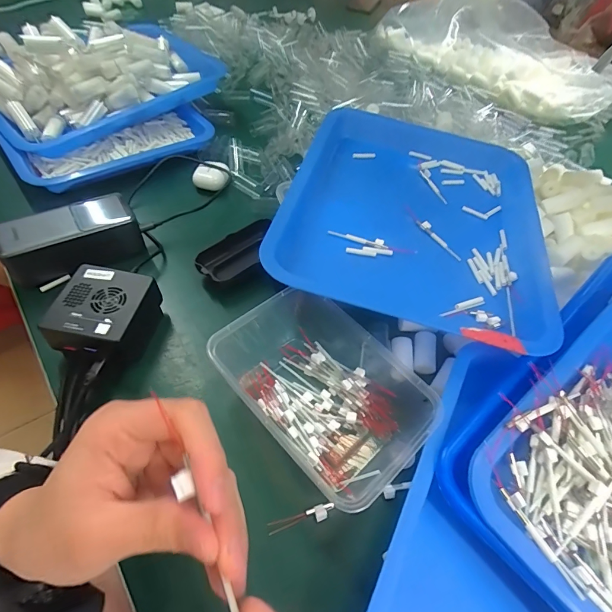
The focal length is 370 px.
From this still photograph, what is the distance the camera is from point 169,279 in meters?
0.43

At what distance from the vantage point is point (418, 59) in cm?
80.7

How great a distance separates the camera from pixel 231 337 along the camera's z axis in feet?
1.19

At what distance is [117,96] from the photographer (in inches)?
20.90

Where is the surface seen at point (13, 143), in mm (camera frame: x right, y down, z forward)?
(-381, -212, 484)

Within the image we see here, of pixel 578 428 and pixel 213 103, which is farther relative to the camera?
pixel 213 103

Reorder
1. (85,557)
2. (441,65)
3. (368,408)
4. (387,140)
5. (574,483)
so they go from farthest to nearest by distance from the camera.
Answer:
(441,65)
(387,140)
(368,408)
(574,483)
(85,557)

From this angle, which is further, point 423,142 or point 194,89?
point 194,89

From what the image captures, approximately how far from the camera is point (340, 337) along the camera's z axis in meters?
0.38

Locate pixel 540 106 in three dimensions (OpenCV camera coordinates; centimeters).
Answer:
(44.2, -37.6, 70.2)

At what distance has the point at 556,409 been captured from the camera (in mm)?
273

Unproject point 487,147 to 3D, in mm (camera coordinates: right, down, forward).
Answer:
(241, -209, 493)

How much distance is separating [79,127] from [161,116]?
121 millimetres

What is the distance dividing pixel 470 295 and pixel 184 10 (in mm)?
1054

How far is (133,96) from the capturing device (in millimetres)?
537

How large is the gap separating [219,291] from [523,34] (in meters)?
0.97

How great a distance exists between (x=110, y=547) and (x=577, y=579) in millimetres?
266

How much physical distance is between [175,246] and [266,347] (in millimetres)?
183

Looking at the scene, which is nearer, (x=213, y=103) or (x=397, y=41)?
(x=213, y=103)

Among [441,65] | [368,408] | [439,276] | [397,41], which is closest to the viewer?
[368,408]

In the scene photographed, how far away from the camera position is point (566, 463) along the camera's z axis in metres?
0.26

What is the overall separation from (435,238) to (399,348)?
126 mm

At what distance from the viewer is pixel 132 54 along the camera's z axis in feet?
1.82
